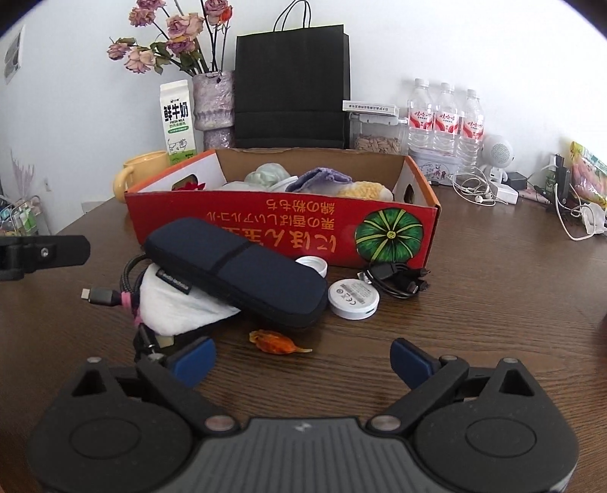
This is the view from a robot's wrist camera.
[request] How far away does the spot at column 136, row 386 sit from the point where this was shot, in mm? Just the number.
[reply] 74
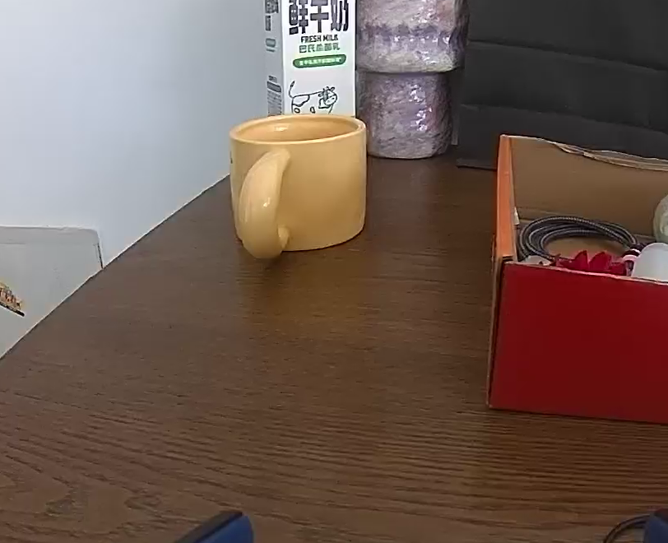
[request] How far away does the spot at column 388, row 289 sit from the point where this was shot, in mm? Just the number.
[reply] 360
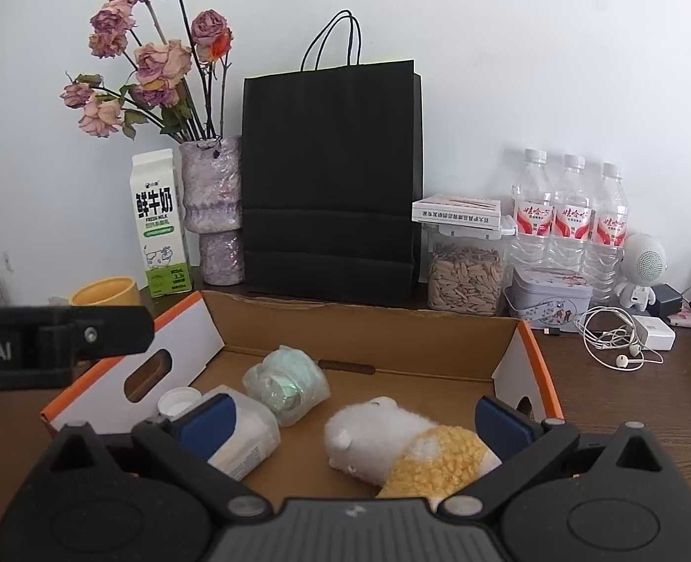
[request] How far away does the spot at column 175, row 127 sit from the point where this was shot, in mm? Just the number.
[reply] 501
